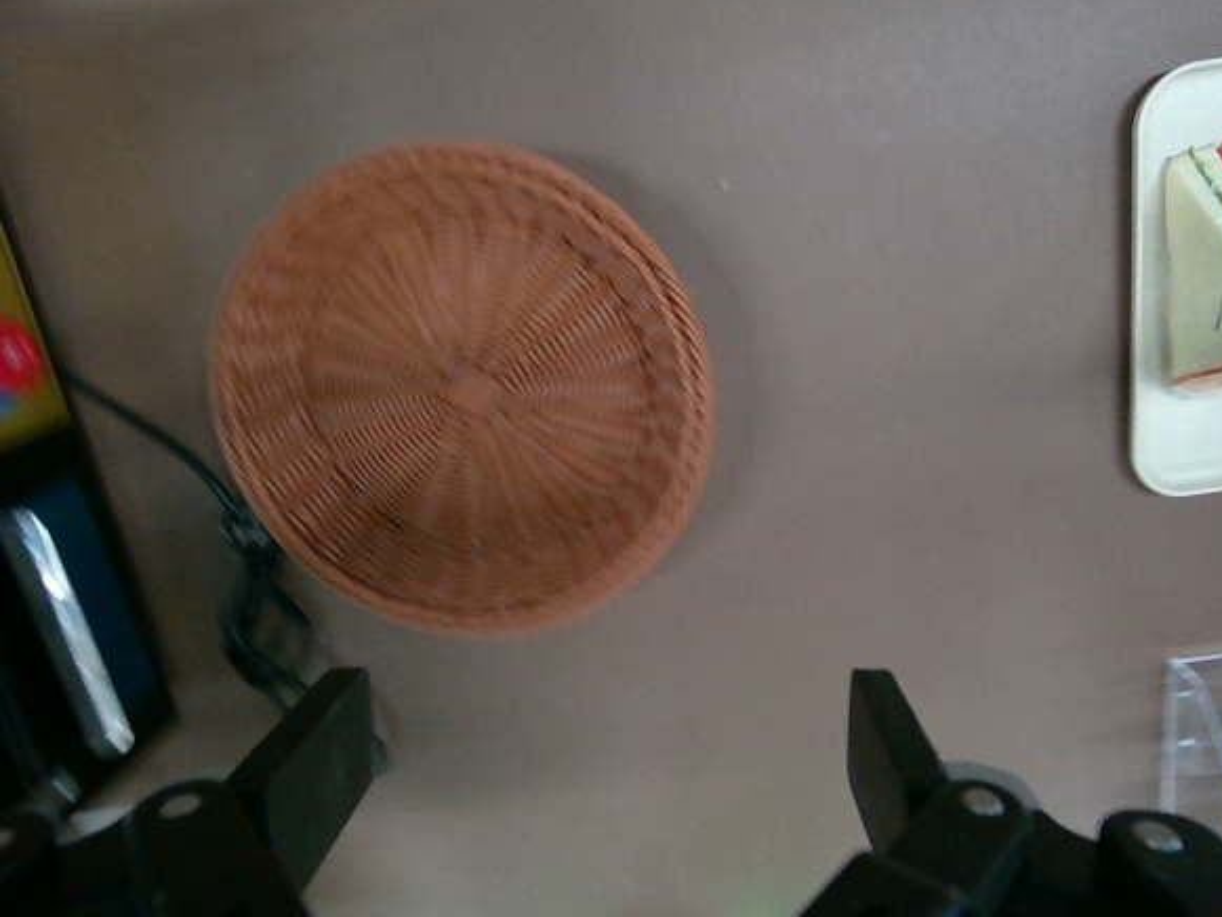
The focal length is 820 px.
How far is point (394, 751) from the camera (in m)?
0.602
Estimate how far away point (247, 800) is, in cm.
11.2
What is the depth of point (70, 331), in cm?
51.7
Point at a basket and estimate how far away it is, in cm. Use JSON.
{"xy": [465, 396], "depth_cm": 51.1}
